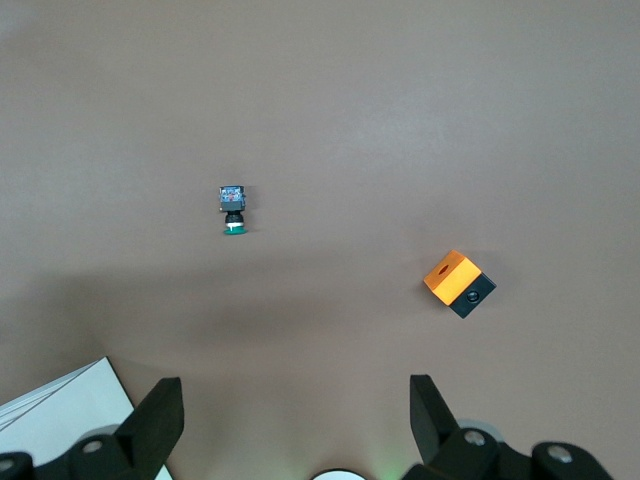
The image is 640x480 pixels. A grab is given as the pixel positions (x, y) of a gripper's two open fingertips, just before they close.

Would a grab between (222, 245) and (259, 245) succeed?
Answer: No

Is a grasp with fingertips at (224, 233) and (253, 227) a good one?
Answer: Yes

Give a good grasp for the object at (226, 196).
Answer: [[219, 210], [252, 209]]

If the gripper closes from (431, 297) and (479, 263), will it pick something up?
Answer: Yes

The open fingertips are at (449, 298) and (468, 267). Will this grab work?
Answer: No

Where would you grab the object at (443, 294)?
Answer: [[444, 307], [472, 257]]

